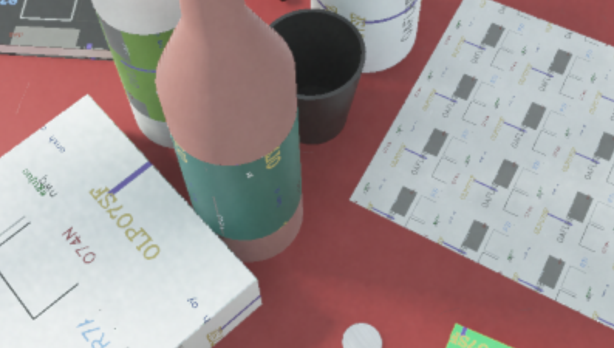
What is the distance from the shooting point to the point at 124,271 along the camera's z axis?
57.2cm

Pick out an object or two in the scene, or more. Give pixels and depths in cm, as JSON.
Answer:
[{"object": "coin", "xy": [362, 342], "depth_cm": 60.0}, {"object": "bottle", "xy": [229, 95], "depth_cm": 44.5}]

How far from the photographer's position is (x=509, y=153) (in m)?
0.66

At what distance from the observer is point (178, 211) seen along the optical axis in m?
0.59

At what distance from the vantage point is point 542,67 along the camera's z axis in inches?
27.30

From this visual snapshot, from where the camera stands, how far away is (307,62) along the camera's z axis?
0.66 metres

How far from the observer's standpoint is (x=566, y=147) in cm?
66.3
